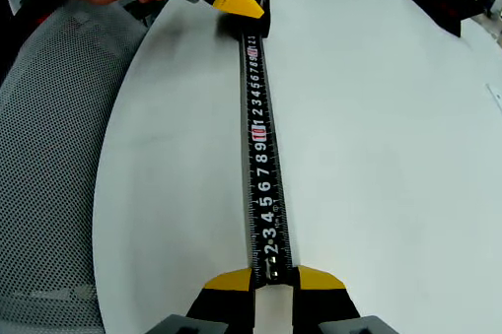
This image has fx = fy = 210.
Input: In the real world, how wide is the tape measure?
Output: 0.9 inches
